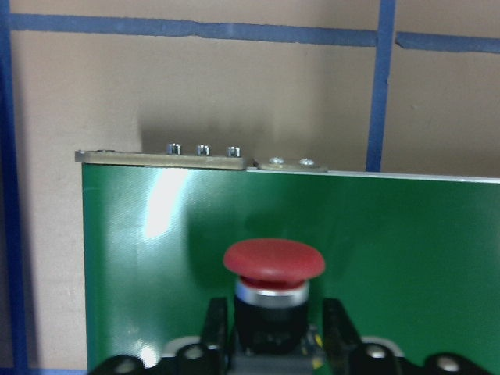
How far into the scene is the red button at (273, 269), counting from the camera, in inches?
5.4

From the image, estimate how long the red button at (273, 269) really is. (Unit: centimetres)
4.1

